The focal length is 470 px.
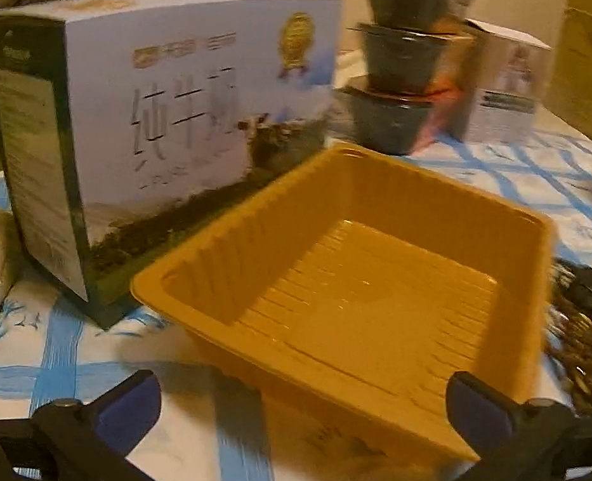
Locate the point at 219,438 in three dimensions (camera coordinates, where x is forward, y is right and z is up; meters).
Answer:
(0.237, -0.042, -0.106)

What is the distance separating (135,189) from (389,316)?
195 mm

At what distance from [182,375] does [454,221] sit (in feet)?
0.850

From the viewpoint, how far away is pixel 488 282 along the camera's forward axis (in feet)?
1.253

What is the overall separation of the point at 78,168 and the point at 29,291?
0.141 metres

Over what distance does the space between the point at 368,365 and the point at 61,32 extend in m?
0.262

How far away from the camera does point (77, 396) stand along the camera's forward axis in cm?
24.7

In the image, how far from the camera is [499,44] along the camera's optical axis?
1.964 feet

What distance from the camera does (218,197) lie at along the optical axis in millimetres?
349

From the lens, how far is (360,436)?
23.7 centimetres

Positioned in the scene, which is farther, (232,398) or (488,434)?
(232,398)

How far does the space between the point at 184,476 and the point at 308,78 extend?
0.314m

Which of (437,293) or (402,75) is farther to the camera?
(402,75)

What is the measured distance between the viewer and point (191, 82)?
0.909 ft

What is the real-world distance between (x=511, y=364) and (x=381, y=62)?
17.18 inches

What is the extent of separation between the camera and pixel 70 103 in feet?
0.694

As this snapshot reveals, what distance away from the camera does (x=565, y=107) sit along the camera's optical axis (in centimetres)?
95.6

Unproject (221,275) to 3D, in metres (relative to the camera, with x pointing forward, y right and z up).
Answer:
(0.293, -0.047, -0.021)

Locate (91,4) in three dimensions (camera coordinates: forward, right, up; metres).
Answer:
(0.227, -0.116, 0.135)

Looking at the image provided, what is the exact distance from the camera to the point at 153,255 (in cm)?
31.0

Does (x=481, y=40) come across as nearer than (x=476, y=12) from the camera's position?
Yes

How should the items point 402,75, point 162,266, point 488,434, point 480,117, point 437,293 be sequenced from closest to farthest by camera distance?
point 488,434 < point 162,266 < point 437,293 < point 402,75 < point 480,117

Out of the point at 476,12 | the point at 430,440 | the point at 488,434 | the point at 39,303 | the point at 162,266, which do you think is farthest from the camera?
the point at 476,12
